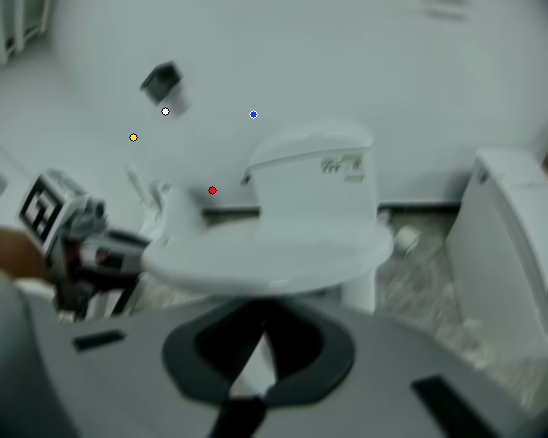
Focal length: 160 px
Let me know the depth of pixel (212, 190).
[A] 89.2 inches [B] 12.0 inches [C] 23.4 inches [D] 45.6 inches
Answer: D
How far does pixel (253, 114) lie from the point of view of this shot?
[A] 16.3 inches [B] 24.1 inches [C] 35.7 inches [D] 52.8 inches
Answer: B
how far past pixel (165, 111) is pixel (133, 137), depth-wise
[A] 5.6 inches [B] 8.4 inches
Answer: B
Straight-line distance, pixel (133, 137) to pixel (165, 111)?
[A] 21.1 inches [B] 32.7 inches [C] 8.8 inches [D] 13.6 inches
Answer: A
